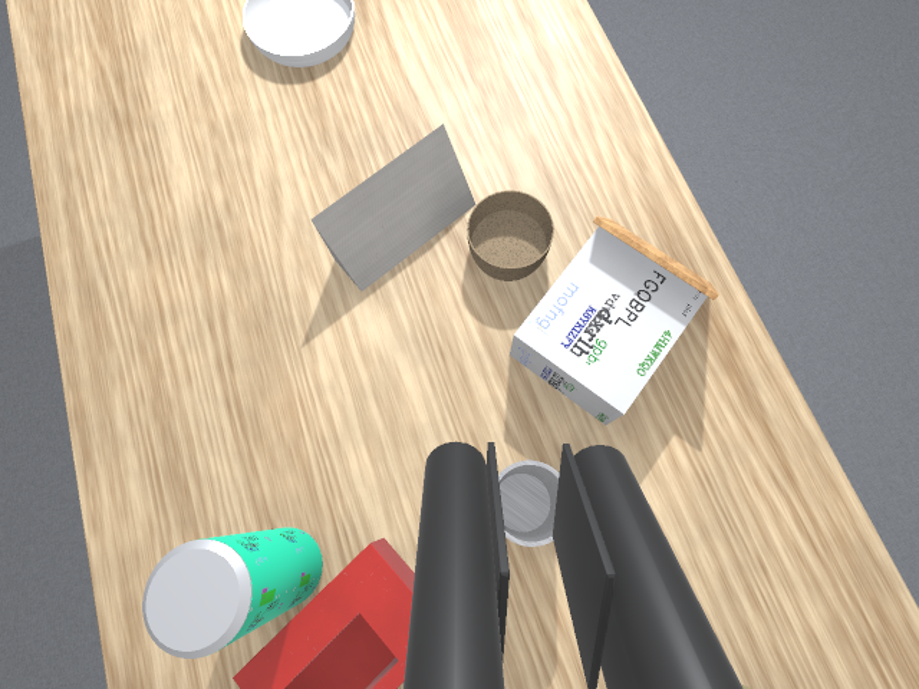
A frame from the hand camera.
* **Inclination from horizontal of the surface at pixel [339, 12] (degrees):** 1
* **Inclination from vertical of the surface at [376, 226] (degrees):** 29
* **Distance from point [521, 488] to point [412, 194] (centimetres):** 24
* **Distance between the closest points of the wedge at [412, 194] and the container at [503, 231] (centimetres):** 2
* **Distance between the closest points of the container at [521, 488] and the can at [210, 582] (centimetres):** 12
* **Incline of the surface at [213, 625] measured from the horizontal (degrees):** 0
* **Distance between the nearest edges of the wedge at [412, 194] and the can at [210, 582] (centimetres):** 19
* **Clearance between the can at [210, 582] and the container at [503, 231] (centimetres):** 24
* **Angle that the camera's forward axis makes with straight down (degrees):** 16
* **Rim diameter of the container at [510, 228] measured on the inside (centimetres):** 6
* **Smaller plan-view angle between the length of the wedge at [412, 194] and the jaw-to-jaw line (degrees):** 41
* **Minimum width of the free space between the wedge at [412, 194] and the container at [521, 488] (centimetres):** 18
